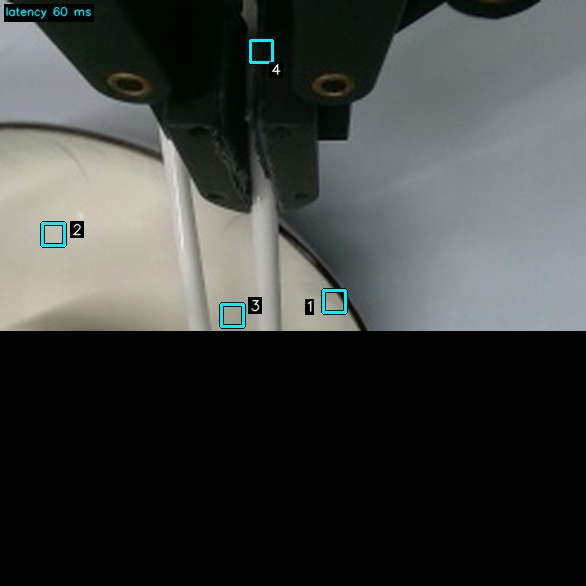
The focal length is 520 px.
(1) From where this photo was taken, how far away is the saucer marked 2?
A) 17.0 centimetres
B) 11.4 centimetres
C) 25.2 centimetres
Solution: A) 17.0 centimetres
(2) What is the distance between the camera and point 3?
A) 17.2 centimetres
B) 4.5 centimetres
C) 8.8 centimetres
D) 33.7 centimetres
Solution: A) 17.2 centimetres
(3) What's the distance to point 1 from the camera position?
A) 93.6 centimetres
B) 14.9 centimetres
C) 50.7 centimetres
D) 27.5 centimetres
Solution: B) 14.9 centimetres
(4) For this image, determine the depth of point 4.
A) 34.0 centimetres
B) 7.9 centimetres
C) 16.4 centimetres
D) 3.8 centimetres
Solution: B) 7.9 centimetres
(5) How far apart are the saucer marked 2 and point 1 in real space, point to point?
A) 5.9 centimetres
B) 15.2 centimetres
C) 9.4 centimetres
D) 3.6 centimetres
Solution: C) 9.4 centimetres
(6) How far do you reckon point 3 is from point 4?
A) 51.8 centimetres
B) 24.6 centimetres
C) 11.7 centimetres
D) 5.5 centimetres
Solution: C) 11.7 centimetres
